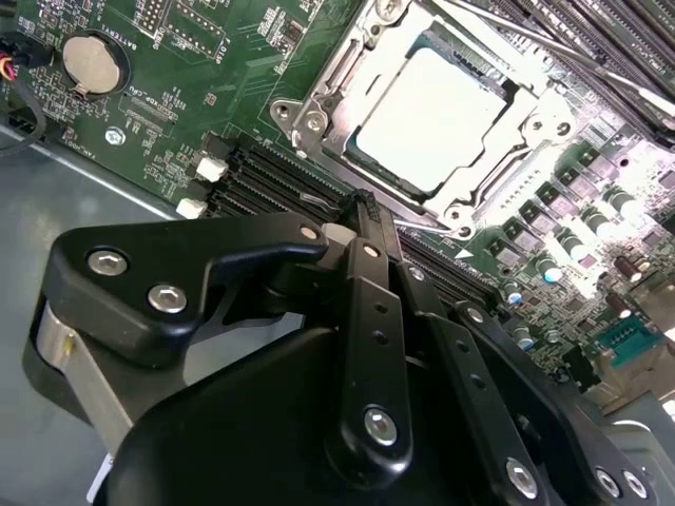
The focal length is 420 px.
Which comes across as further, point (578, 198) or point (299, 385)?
point (578, 198)

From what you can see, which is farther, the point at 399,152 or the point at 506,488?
the point at 399,152

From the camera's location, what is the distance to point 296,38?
0.148m

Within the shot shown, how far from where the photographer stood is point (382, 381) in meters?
0.074

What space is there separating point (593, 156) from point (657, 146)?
2.5cm

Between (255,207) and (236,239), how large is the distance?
0.280 ft

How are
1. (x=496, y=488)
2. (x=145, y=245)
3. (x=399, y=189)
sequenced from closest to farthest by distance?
(x=496, y=488), (x=145, y=245), (x=399, y=189)

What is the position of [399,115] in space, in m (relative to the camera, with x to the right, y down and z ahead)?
(0.023, -0.050, 0.154)

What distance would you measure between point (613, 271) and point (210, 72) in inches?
7.88

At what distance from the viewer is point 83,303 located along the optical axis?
0.070 m

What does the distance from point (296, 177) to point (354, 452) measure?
0.130m

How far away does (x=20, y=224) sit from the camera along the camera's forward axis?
0.602ft

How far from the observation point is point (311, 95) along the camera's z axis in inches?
6.05

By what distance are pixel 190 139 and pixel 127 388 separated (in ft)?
0.408

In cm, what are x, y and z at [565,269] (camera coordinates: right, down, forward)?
(11.0, 0.9, 19.8)

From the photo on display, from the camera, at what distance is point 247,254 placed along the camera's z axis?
96 mm

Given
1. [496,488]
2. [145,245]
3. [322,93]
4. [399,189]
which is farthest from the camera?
[399,189]

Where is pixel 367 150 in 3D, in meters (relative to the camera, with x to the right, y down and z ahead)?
(0.012, -0.038, 0.161)

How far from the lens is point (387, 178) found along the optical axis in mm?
171

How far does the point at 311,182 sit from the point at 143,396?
0.399ft

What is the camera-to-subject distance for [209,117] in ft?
0.539

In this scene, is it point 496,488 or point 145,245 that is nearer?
point 496,488

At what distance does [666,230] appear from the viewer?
0.186 m
